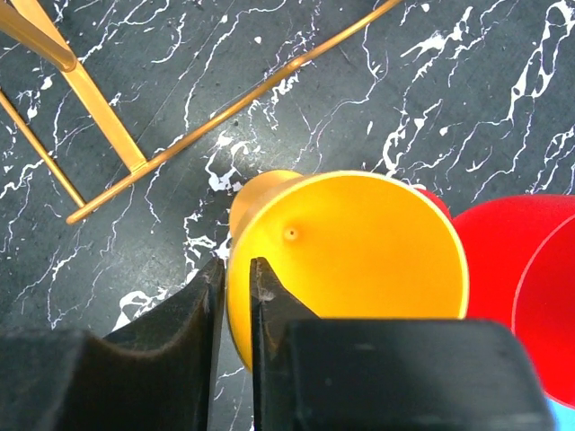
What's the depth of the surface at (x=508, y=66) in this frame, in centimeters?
31.2 centimeters.
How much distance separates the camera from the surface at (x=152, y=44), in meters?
0.259 meters.
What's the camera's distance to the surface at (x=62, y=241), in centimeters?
26.4 centimeters.
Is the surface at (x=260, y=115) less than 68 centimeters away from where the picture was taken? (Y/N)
Y.
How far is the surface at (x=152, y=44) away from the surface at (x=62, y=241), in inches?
6.0 inches.
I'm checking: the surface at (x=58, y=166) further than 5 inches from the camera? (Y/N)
Y.
